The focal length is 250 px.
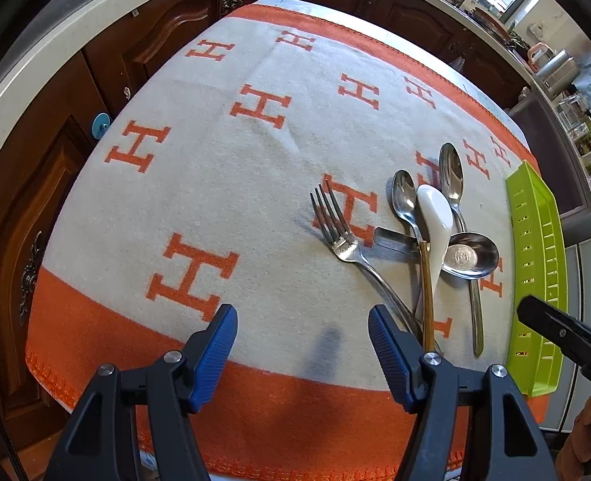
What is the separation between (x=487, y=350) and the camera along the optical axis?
170mm

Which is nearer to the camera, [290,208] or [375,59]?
[290,208]

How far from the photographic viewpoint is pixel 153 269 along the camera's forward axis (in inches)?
5.38

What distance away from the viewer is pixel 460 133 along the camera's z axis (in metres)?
0.251

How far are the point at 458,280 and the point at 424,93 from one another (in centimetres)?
25.2

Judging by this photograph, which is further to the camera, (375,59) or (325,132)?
(375,59)

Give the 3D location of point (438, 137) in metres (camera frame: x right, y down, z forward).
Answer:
(0.166, -0.121, 0.233)

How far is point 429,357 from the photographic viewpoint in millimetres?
73

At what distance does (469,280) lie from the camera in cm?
18.5

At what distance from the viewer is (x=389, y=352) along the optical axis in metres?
0.086

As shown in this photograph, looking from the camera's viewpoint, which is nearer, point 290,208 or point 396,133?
point 290,208

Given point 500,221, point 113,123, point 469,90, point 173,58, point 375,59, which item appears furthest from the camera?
point 469,90

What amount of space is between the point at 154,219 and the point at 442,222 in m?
0.213

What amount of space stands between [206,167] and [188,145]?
0.027 m

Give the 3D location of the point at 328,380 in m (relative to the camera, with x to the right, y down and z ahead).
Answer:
(0.021, 0.090, 0.139)

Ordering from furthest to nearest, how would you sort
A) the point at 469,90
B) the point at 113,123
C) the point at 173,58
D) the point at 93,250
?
the point at 469,90
the point at 173,58
the point at 113,123
the point at 93,250

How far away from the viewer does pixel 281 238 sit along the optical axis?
160 millimetres

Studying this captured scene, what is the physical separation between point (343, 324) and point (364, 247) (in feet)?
0.185

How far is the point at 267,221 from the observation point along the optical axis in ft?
0.528

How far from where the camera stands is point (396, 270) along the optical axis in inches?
6.72

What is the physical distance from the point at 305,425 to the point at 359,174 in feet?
0.619

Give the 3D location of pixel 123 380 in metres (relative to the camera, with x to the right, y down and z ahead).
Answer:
(-0.062, 0.050, 0.062)

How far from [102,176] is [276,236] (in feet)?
0.487
